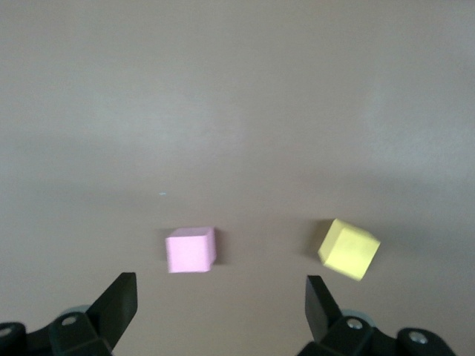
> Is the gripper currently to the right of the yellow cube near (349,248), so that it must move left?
No.
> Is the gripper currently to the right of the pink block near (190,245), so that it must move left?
Yes.
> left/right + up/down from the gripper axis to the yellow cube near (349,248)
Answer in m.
You'd move 0.173 m right and 0.062 m down.
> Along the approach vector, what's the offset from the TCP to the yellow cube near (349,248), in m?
Around 0.260 m to go.
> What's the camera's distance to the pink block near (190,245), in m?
It's 0.458 m away.
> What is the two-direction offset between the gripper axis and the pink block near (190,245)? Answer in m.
Shift 0.069 m left and 0.065 m down.
